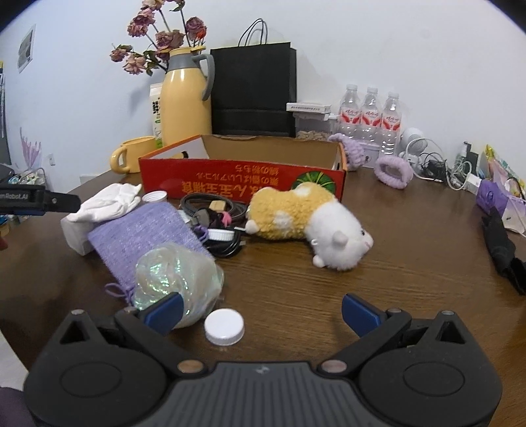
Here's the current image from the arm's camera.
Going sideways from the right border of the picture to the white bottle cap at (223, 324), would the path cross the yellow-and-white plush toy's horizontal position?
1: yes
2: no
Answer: 1
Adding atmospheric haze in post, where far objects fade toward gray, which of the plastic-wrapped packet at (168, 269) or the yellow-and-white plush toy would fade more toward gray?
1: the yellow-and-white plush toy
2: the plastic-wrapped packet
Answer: 1
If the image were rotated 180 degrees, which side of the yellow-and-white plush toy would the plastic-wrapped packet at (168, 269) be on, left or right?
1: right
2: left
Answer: 1
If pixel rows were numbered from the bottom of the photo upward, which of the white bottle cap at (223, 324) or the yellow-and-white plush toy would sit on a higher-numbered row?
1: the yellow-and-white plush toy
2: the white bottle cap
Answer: 1
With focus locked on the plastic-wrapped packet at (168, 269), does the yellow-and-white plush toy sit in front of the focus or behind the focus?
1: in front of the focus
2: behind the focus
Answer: 2
